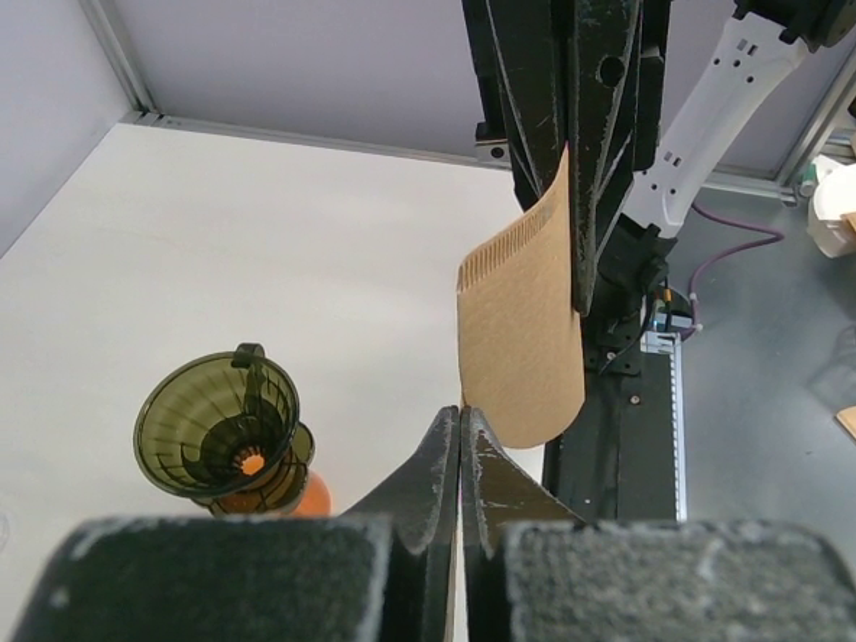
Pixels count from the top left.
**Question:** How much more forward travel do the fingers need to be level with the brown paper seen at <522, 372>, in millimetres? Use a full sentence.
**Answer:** Projected onto the approach axis, the distance from the fingertips to the brown paper seen at <522, 372> comes to 21 mm.

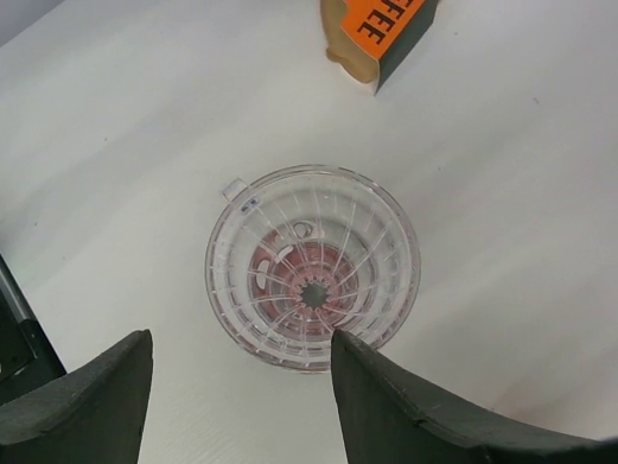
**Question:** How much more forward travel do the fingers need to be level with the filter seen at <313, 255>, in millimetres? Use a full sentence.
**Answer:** Projected onto the approach axis, the distance from the fingertips to the filter seen at <313, 255> comes to 113 mm.

